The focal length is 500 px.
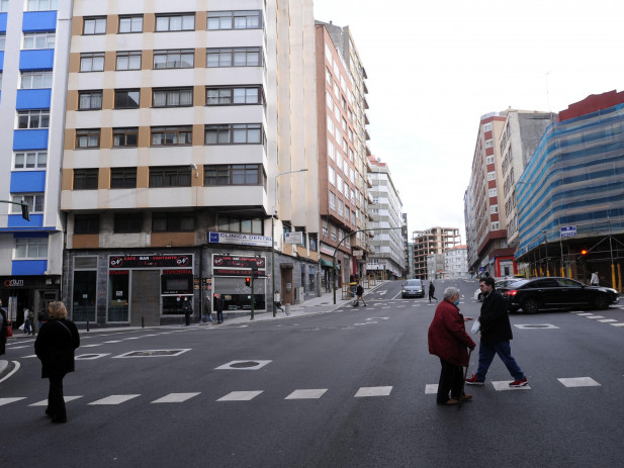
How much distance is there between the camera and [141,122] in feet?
107

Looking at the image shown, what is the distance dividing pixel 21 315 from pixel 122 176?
35.9 feet

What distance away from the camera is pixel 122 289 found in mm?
31604

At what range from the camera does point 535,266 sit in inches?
2142

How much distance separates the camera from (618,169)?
111 ft

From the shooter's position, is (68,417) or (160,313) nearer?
(68,417)

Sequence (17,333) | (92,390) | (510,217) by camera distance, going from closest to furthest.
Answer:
(92,390) < (17,333) < (510,217)

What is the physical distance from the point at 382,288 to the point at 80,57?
42512 mm

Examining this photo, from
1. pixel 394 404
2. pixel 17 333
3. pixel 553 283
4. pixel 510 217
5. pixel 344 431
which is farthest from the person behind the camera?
pixel 510 217

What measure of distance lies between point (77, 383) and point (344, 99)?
179 feet

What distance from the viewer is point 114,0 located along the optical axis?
112 ft

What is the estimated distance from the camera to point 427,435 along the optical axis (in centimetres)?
538

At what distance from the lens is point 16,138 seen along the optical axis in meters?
33.1

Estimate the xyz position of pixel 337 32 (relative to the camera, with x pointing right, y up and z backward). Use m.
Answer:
(3.36, 26.79, -67.15)

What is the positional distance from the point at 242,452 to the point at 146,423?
202cm

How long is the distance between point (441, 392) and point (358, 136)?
6762 cm

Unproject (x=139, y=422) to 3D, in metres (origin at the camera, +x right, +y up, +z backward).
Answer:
(-2.24, -2.43, -6.56)

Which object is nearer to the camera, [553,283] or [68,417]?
[68,417]

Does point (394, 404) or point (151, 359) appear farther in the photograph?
point (151, 359)

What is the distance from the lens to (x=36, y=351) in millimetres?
6991

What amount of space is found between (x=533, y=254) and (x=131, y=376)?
4967cm

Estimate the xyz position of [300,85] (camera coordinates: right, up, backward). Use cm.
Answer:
(-99, 1320, -4482)

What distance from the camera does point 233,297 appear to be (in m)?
32.2
